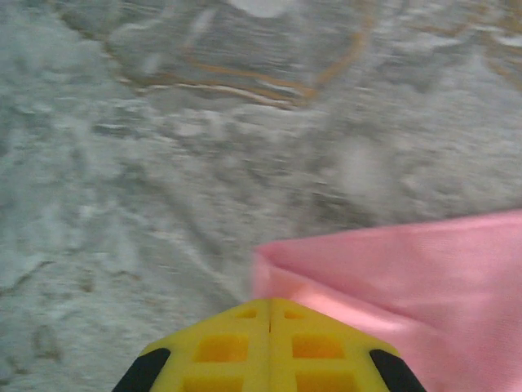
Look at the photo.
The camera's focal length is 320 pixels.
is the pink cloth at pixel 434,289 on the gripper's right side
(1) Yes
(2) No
1
